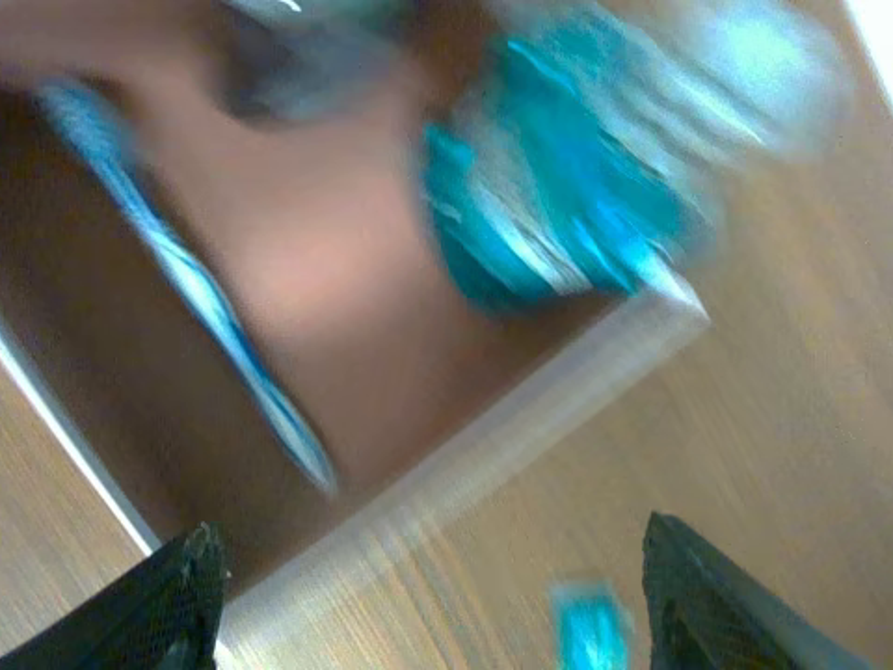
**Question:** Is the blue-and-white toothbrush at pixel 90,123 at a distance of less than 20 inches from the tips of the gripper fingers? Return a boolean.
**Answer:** true

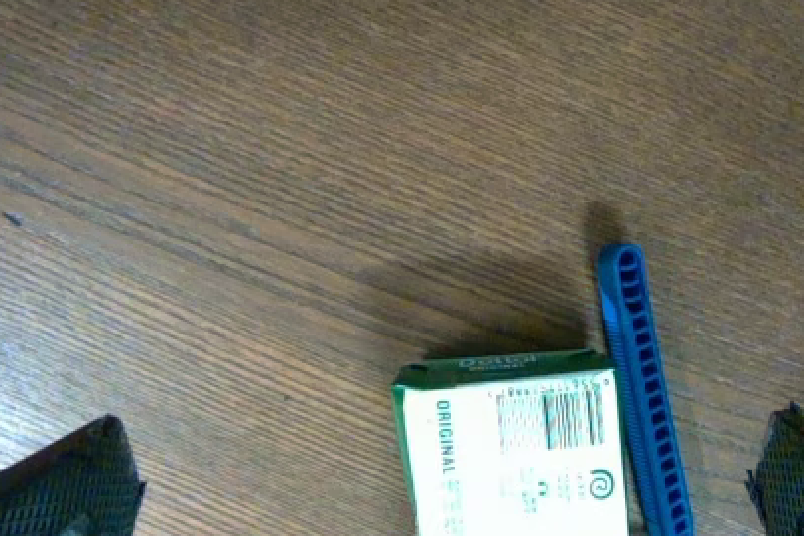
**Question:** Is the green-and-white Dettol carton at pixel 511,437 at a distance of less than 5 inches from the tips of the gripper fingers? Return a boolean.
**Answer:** true

